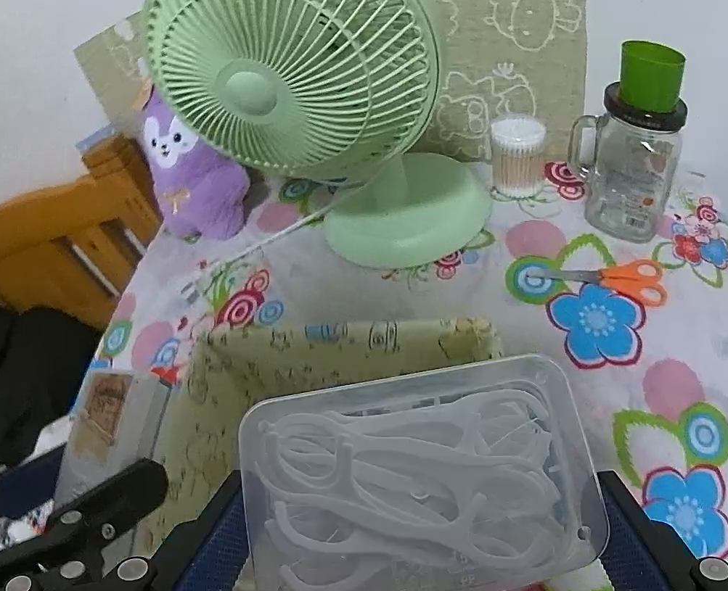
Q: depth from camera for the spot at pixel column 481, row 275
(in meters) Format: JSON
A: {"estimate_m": 0.387}
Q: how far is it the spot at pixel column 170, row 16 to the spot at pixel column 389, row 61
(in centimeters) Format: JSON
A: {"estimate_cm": 14.7}
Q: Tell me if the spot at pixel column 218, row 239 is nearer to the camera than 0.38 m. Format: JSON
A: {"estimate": false}
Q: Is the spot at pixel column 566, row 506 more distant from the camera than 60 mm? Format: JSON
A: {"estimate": true}
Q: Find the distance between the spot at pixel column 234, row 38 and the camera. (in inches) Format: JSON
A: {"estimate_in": 8.8}
